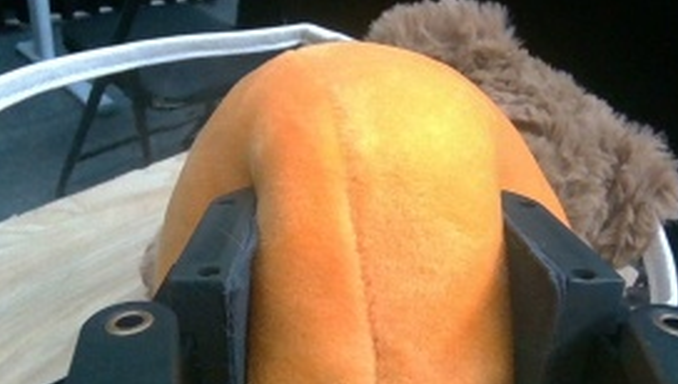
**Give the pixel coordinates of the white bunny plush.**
can't see any white bunny plush

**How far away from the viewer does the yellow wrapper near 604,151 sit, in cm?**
no yellow wrapper in this image

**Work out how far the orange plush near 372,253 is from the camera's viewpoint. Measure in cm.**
8.5 centimetres

